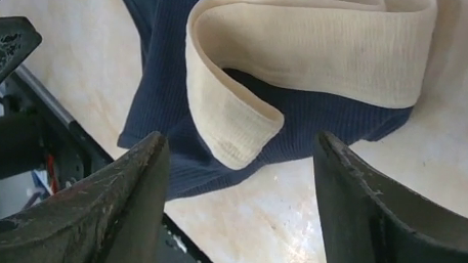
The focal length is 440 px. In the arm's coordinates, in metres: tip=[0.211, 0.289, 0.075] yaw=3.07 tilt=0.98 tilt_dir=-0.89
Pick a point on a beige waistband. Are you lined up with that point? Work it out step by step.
Beige waistband: at (305, 19)
Where the gripper would land if it went straight down: (275, 129)
Error right in the image ≈ 0.003 m
Error up in the image ≈ 0.039 m
Image right, in the arm's axes = (cos(yaw), sin(yaw)) = (cos(3.07), sin(3.07)) = (-0.997, 0.072)
Image up, in the arm's axes = (-sin(yaw), cos(yaw)) = (-0.072, -0.997)
Move = error right × image right + error up × image up = 0.003 × (-0.997, 0.072) + 0.039 × (-0.072, -0.997) = (-0.006, -0.039) m
New position = tip + move = (0.211, 0.289) + (-0.006, -0.039) = (0.205, 0.250) m
Distance to move = √((-0.006)² + (-0.039)²) = 0.039 m
Lined up (within 0.02 m)? 0.039 ≥ 0.02, so no
